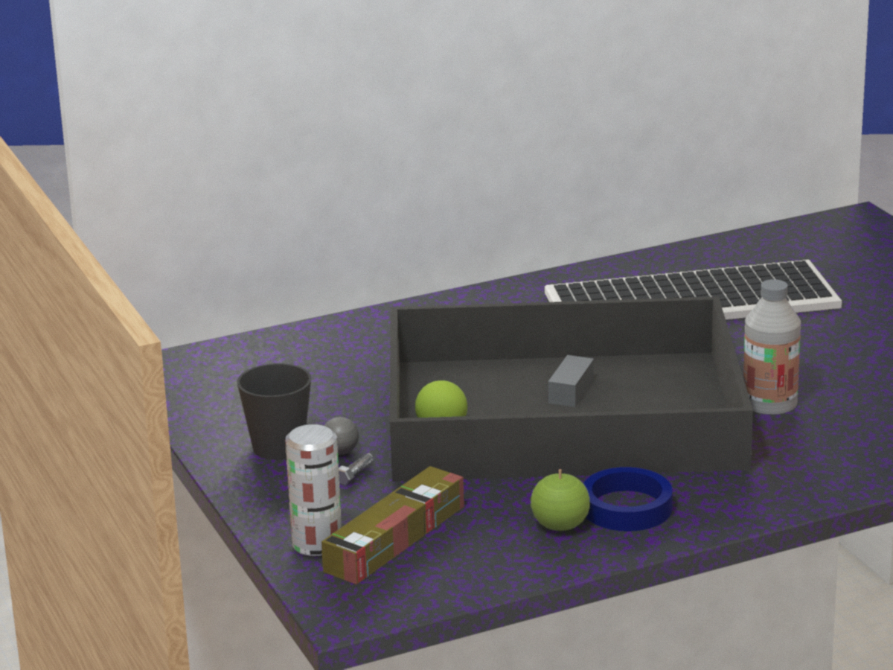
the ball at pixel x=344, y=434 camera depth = 2.6 meters
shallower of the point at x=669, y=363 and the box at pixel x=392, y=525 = the box at pixel x=392, y=525
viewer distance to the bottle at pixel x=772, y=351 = 2.7 meters
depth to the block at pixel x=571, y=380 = 2.7 meters
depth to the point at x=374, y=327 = 2.9 meters
